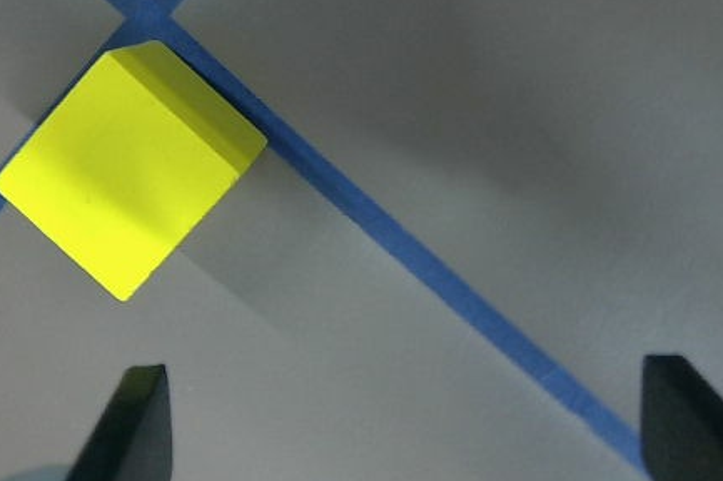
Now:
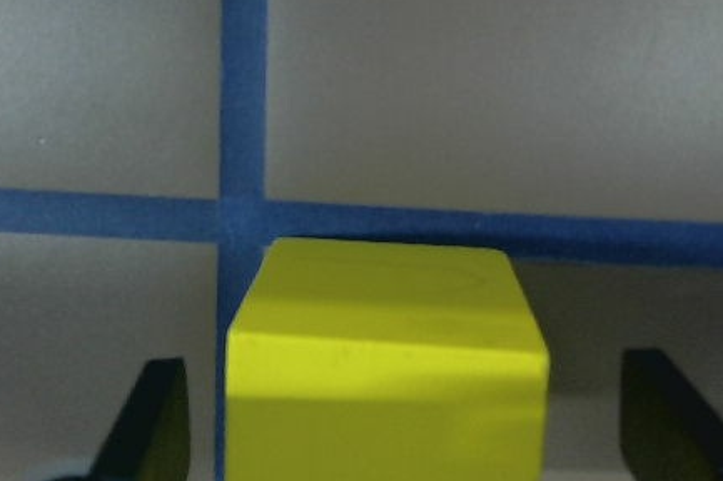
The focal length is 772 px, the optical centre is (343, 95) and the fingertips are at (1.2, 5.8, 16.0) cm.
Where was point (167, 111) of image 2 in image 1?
out of view
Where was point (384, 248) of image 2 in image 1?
[209, 89]
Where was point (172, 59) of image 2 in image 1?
out of view
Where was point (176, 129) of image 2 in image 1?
out of view
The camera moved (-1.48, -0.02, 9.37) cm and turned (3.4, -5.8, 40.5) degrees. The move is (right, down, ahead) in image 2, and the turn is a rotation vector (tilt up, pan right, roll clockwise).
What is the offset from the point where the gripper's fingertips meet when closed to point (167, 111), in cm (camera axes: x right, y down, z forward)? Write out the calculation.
In image 1: out of view, so can't triangulate
Depth by eye ≈ 16.9 cm
Right of the camera = (x − centre x) × depth ÷ focal length = (167 − 343) × 16.9 ÷ 772 = -3.9 cm
Down from the camera = (y − centre y) × depth ÷ focal length = (111 − 95) × 16.9 ÷ 772 = 0.4 cm
Offset = (right, down, depth) − fingertips = (-3.9, 0.4, 16.9) − (1.2, 5.8, 16.0) = (-5.1, -5.4, 0.9) cm
Would closing now pinch that exact spot? no
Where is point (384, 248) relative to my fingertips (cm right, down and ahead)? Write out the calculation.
In image 1: (209, 89)
Lens distortion: small
Corrected for the turn = (209, 89) rotated by (-3.4, 5.8, -40.5) degrees = (325, 193)
Parallax in x = 325 − 384 = -59 px
Pixels from centre = 325 − 343 = -18 px
Depth = (focal length × move right − pixels from centre × move ahead) ÷ parallax = (772 × (-1.48) − (-18) × 9.37) ÷ (-59) = (-1142.56 − (-168.66)) ÷ (-59) = -973.9 ÷ (-59) = 16.5 cm
Right of the camera = (x − centre x) × depth ÷ focal length = (384 − 343) × 16.5 ÷ 772 = 0.9 cm
Down from the camera = (y − centre y) × depth ÷ focal length = (248 − 95) × 16.5 ÷ 772 = 3.3 cm
Offset = (right, down, depth) − fingertips = (0.9, 3.3, 16.5) − (1.2, 5.8, 16.0) = (-0.3, -2.5, 0.5) cm
Would closing now pinch that exact spot? no
